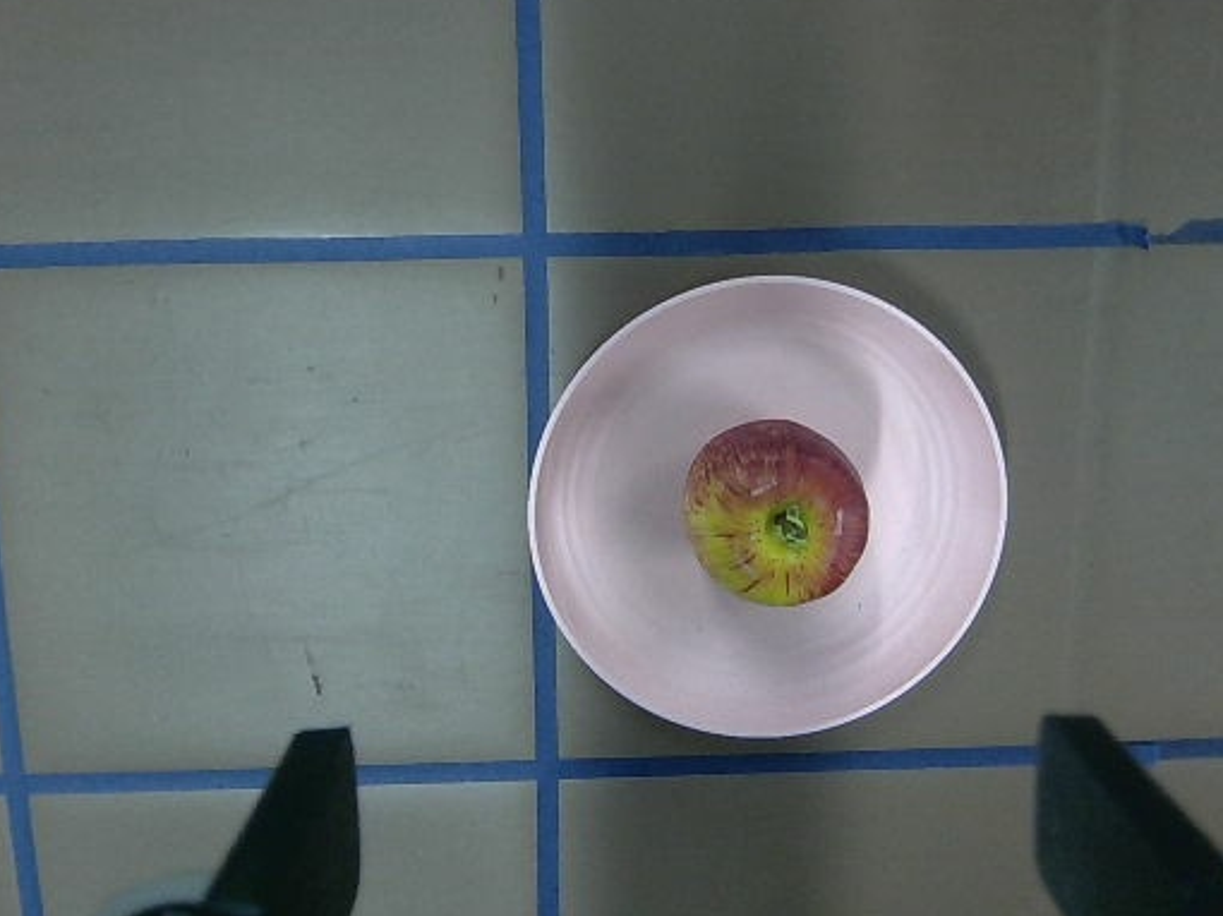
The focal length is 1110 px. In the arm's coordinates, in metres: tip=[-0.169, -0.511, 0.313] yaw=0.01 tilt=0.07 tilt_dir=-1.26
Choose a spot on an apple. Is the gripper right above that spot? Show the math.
Apple: pixel (778, 516)
Where the gripper would land: (616, 365)
Offset right in the picture ≈ 0.059 m
Offset up in the picture ≈ -0.049 m
Picture right, in the arm's axes = (cos(yaw), sin(yaw)) = (cos(0.01), sin(0.01)) = (1.000, 0.010)
Picture up, in the arm's axes = (-sin(yaw), cos(yaw)) = (-0.010, 1.000)
Move = offset right · picture right + offset up · picture up = 0.059 · (1.000, 0.010) + (-0.049) · (-0.010, 1.000) = (0.059, -0.048) m
New position = tip + move = (-0.169, -0.511) + (0.059, -0.048) = (-0.110, -0.559) m
Distance to move = √(0.059² + (-0.048)²) = 0.076 m
Lined up (within 0.02 m)? 0.076 ≥ 0.02, so no
